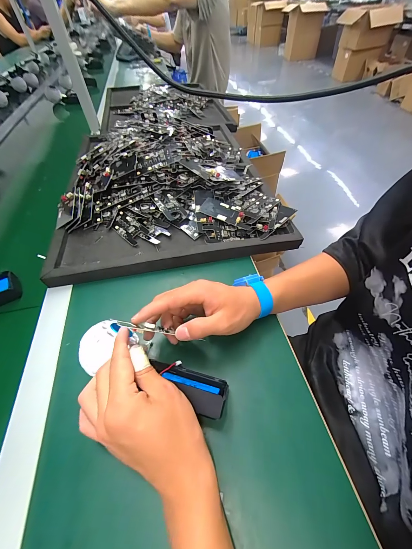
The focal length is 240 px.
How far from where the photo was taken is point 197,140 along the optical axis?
58.4 cm

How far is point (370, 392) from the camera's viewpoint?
1.108ft

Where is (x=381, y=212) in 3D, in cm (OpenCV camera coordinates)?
(24.4, -8.6, 32.7)

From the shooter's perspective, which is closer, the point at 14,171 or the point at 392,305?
the point at 392,305

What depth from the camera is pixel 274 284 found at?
1.031 feet

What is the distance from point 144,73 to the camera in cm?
119.0

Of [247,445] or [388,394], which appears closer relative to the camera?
[247,445]

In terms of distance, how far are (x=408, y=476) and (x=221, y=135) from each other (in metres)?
0.737

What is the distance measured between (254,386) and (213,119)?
80.2cm

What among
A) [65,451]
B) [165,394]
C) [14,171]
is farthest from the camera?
[14,171]

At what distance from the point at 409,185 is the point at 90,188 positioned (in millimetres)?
546

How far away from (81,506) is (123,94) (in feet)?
4.234

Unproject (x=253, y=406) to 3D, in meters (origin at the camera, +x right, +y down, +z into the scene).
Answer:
(0.056, 0.155, 0.278)

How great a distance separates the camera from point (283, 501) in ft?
0.731

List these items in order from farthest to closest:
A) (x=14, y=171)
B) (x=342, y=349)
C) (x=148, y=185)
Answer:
(x=14, y=171) > (x=148, y=185) > (x=342, y=349)

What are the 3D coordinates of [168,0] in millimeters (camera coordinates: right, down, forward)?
(-139, -1017, 874)

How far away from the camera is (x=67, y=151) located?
969 mm

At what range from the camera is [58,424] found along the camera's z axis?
0.259 metres

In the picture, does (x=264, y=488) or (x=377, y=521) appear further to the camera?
(x=377, y=521)

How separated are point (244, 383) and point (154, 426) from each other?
13.7 cm

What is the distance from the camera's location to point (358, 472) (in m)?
0.313

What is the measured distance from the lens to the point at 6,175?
1.289m

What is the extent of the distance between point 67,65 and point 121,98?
433 millimetres
